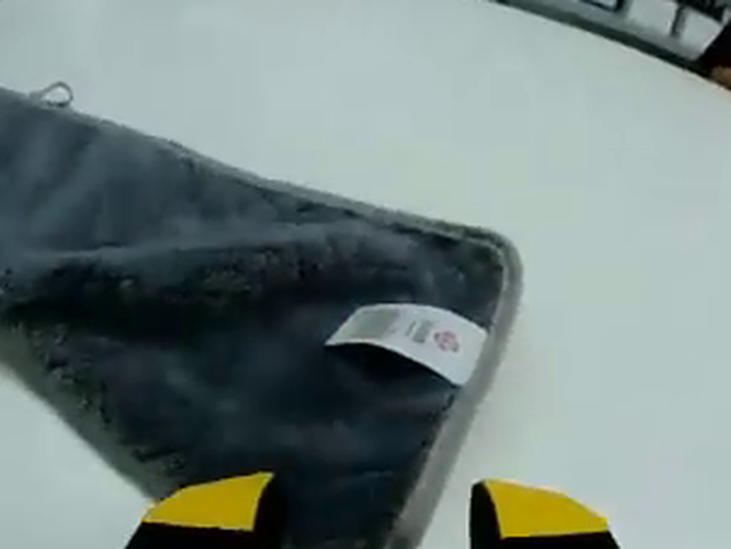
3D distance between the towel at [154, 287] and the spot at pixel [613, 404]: 19 cm
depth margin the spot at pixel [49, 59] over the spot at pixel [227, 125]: 8 cm
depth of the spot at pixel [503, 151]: 37 cm
